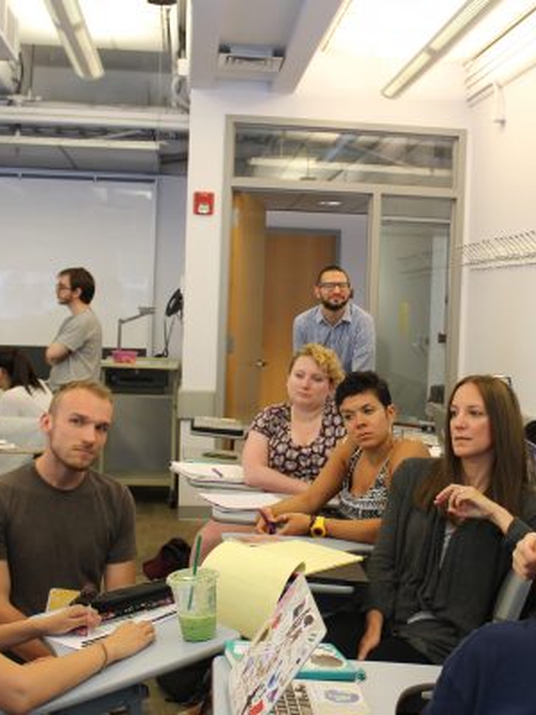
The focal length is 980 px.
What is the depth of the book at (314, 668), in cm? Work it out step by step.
Opposite edges: (225, 657), (359, 664)
True span ≈ 25.7 cm
Apparent span = √((359 - 225)² + (664 - 657)²) = 134 px
Distance from the camera = focal length · true span / apparent span = 980 · 25.7 / 134 = 188.0 cm
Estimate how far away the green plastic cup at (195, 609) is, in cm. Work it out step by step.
Opposite edges: (191, 568), (192, 642)
True span ≈ 15.4 cm
Apparent span = √((192 - 191)² + (642 - 568)²) = 74 px
Distance from the camera = focal length · true span / apparent span = 980 · 15.4 / 74 = 203.9 cm
